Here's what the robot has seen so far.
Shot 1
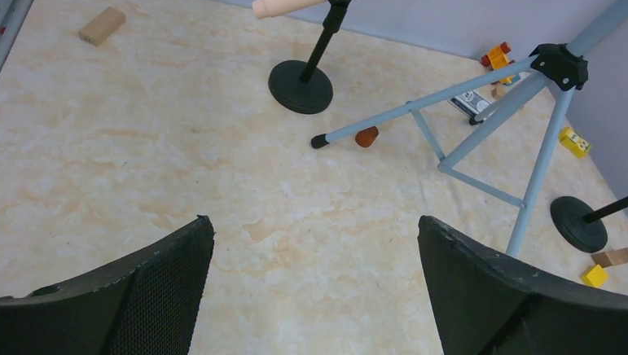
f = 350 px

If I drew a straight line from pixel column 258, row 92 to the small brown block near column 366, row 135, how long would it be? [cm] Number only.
18.8
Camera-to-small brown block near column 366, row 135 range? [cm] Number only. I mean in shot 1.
56.8
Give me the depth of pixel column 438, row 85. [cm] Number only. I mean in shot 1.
75.2
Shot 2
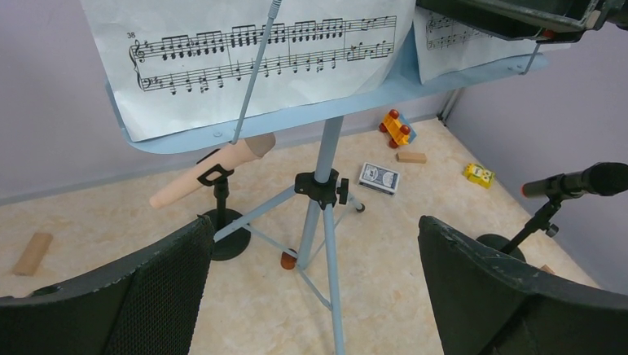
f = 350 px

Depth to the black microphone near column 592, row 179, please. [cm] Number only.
49.7
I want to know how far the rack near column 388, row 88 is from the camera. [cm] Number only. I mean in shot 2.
28.3
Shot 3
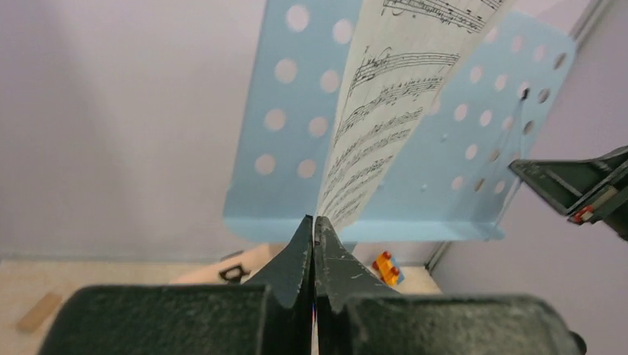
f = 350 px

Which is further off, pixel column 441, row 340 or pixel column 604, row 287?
pixel column 604, row 287
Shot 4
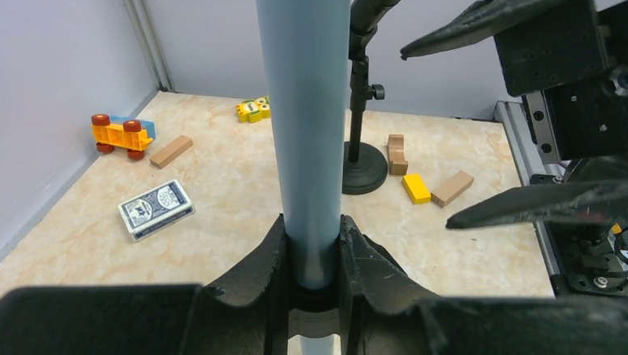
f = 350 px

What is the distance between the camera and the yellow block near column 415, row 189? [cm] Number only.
53.0
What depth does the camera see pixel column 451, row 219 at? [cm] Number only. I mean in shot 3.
46.5
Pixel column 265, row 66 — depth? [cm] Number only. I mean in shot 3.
29.5
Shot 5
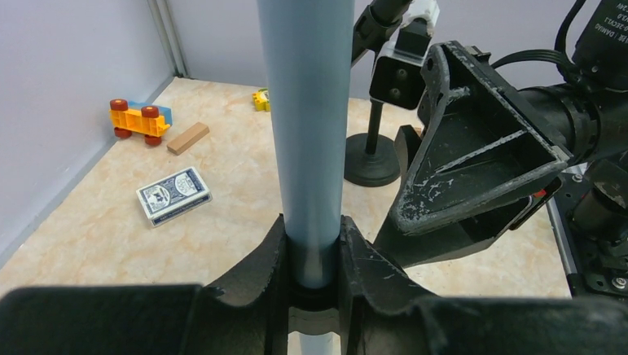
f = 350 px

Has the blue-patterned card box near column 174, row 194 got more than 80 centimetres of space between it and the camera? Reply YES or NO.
NO
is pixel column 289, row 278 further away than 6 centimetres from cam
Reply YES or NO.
YES
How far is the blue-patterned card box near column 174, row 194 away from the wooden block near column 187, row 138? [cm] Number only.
13.5
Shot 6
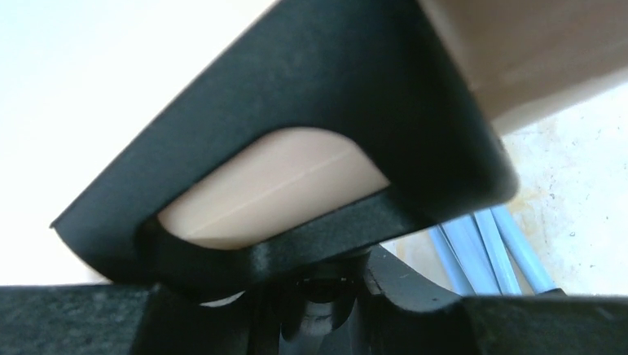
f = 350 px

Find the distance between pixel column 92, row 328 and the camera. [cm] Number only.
3.2
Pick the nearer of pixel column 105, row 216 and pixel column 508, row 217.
pixel column 105, row 216
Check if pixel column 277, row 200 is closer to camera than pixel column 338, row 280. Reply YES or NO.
YES
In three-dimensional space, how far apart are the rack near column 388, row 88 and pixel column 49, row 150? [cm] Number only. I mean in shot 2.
66.3
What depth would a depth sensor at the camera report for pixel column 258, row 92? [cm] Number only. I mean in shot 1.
57.3
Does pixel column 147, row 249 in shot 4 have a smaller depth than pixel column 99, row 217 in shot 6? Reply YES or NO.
NO
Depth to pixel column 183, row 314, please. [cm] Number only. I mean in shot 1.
11.4
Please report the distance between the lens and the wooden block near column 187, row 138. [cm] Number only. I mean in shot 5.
60.5
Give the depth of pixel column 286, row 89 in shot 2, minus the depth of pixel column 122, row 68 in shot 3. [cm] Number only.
-36.5
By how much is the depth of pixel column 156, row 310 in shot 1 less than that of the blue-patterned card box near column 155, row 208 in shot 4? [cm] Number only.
40.6
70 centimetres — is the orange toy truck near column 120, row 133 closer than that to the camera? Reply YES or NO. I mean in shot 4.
YES
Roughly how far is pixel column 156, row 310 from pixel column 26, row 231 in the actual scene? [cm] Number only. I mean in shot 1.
37.4
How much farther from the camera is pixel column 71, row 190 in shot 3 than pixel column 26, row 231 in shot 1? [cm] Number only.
33.0
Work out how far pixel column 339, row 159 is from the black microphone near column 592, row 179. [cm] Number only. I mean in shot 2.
51.1
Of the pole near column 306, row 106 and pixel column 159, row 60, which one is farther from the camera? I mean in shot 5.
pixel column 159, row 60
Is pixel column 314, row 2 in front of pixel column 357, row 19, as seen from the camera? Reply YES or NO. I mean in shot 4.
YES
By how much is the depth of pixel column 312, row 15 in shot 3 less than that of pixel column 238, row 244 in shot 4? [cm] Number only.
18.7
